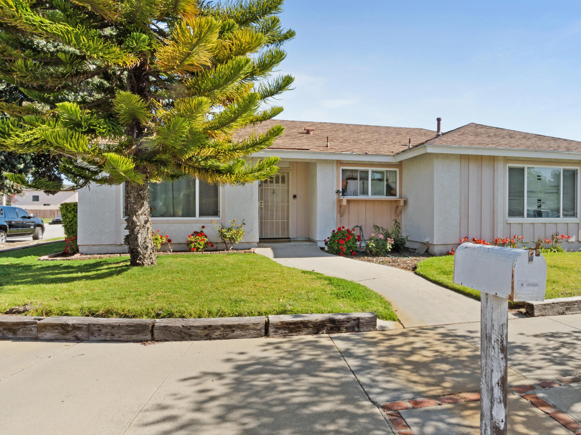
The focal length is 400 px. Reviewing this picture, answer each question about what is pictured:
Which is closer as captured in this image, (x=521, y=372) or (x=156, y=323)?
(x=521, y=372)

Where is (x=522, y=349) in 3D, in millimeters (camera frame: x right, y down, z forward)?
(2370, 1346, 3836)

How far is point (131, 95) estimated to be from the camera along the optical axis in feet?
17.3

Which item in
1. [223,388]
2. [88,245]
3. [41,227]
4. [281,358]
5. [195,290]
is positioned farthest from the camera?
[41,227]

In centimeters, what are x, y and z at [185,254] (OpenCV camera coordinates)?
(-230, 83, 919)

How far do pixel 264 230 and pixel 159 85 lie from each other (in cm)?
634

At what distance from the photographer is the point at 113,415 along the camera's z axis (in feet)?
9.58

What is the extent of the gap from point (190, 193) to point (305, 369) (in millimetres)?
7594

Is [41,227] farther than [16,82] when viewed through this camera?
Yes

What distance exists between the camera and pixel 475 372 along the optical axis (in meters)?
3.33

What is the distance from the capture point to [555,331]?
4.35 m

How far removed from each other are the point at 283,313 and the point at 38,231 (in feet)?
55.2

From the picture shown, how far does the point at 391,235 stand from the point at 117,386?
823 cm

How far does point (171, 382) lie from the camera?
11.2 feet

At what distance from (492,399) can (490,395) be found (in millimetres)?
18

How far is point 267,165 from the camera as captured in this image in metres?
6.91

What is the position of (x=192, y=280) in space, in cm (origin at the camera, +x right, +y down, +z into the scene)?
(-144, 95, 617)

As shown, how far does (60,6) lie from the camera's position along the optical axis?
5.90 m

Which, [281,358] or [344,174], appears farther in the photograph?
[344,174]

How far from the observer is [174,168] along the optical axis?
6.56 meters

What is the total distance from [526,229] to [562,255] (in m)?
1.49

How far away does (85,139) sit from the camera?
5.39 meters

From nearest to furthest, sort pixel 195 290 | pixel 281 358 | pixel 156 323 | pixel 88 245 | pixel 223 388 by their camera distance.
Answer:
1. pixel 223 388
2. pixel 281 358
3. pixel 156 323
4. pixel 195 290
5. pixel 88 245
